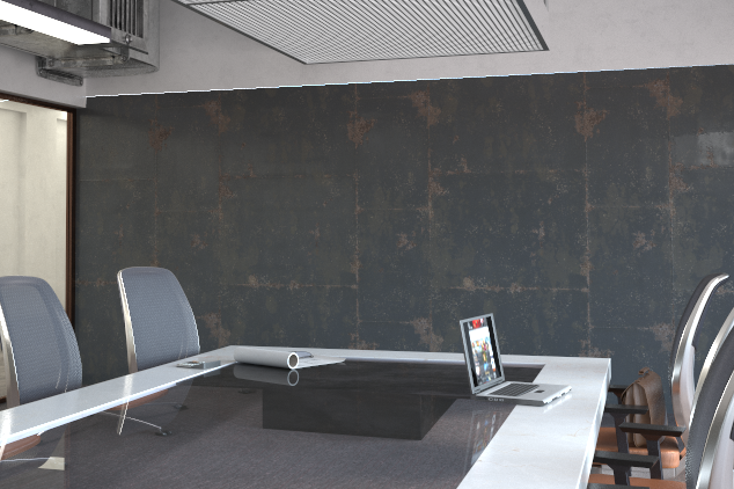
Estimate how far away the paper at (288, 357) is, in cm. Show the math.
Endpoints: (232, 350), (344, 359)
Real size: about 51.6 cm
Size in the image = sqrt((344 - 232)^2 + (359 - 350)^2) = 112 px
Focal length: about 1030 px
Depth = focal length * real size / size in the image = 1030 * 51.6 / 112 = 474.5 cm
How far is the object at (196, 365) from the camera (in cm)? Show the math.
Endpoints: (175, 366), (221, 365)
Real size: about 20.5 cm
Size in the image = sqrt((221 - 175)^2 + (366 - 365)^2) = 46 px
Depth = focal length * real size / size in the image = 1030 * 20.5 / 46 = 459.0 cm
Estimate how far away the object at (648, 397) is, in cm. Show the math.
Endpoints: (648, 367), (629, 446)
Real size: about 34.3 cm
Size in the image = sqrt((648 - 629)^2 + (446 - 367)^2) = 81 px
Depth = focal length * real size / size in the image = 1030 * 34.3 / 81 = 436.2 cm
